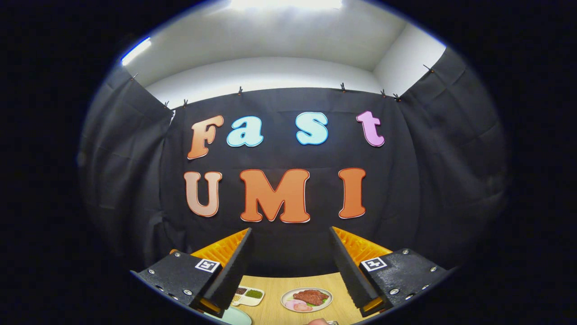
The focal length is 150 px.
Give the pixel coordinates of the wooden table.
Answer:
(275, 312)

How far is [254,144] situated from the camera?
803 mm

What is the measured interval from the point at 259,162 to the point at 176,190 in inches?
25.70

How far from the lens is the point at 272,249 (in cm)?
65.9

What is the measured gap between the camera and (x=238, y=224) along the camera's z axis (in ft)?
2.298

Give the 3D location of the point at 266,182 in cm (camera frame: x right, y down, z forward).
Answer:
(-13.2, 8.3, 74.2)

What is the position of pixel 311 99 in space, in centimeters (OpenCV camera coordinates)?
(12.8, -53.0, 88.1)

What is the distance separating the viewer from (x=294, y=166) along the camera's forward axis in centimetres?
76.1

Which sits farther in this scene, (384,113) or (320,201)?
(384,113)

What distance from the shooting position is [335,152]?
77.4cm

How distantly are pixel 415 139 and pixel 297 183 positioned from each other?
2.852 ft

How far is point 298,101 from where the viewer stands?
877 mm

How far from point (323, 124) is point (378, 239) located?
84.7 centimetres

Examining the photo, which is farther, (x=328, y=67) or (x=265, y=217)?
(x=328, y=67)

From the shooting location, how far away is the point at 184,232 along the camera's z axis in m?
0.731

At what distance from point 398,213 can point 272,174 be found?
2.569 feet

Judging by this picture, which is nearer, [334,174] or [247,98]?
[334,174]

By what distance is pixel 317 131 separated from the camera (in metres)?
0.807
